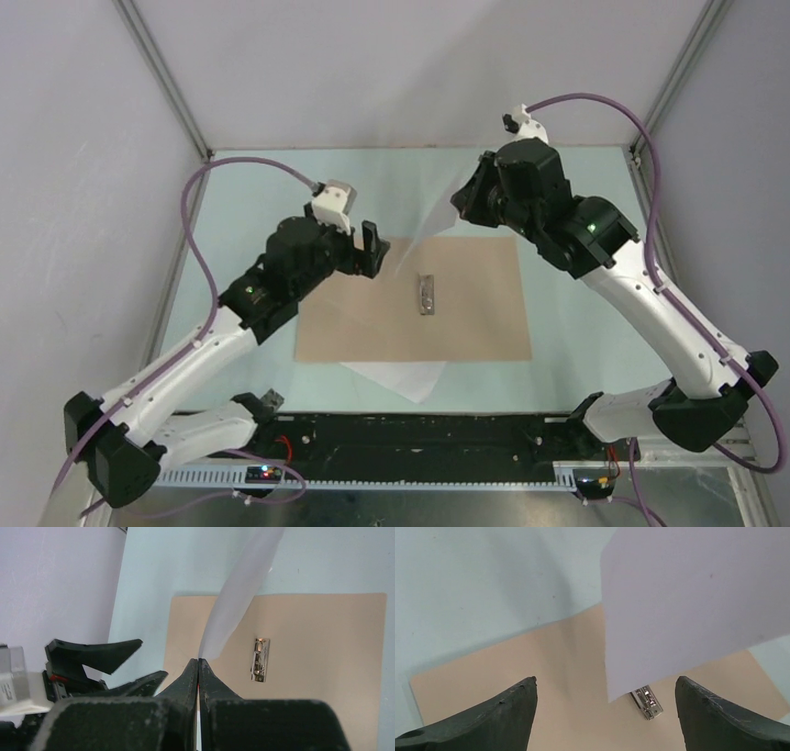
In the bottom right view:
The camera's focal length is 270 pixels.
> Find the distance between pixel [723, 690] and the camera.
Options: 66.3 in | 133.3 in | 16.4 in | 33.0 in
16.4 in
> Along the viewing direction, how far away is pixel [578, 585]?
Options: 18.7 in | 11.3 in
18.7 in
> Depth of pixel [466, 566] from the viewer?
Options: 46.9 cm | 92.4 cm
46.9 cm
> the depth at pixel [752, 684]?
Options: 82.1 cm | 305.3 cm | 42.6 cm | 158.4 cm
42.6 cm
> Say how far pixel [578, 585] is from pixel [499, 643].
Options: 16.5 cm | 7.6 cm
16.5 cm
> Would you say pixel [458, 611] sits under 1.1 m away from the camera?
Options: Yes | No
Yes
